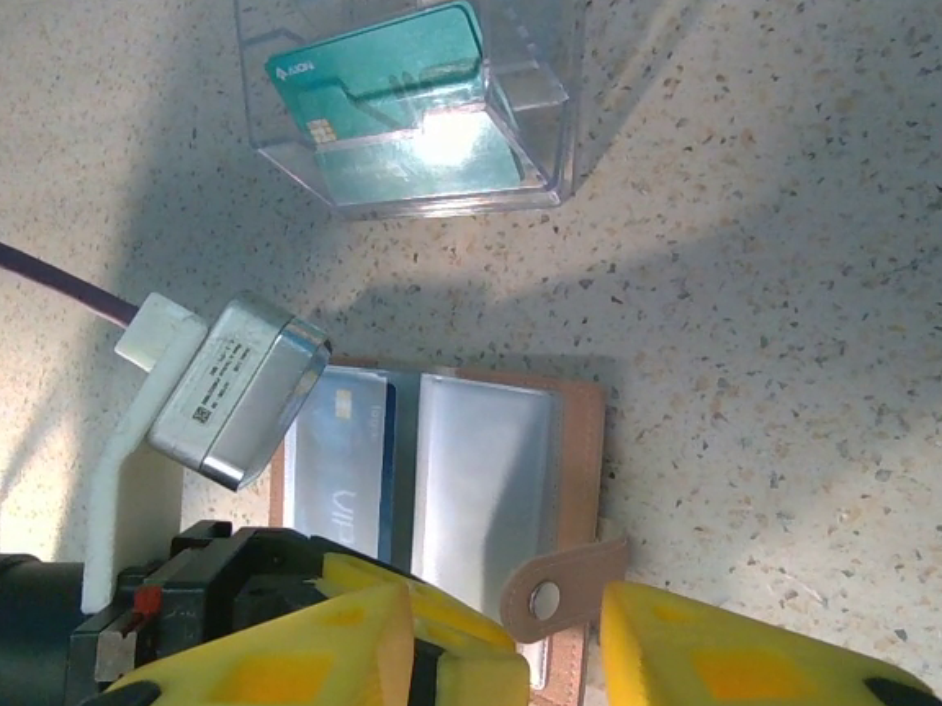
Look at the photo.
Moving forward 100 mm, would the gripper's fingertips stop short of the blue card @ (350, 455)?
yes

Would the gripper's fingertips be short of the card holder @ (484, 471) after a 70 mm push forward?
yes

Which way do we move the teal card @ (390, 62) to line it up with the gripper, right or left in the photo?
right

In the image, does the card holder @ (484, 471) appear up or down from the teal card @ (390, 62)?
down

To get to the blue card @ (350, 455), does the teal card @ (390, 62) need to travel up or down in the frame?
down

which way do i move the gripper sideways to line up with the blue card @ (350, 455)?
left

